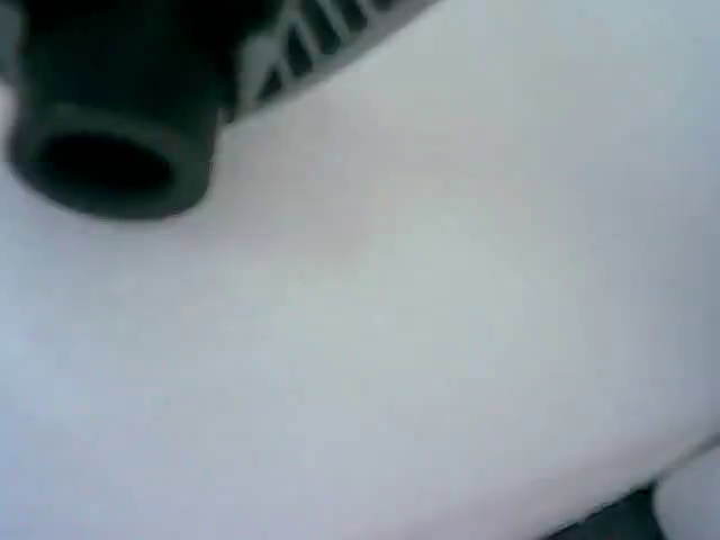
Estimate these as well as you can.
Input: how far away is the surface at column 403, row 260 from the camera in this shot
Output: 14.3 centimeters
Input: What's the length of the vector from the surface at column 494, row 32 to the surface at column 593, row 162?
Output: 4.0 centimeters
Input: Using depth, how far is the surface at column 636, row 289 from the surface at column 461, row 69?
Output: 7.7 centimeters
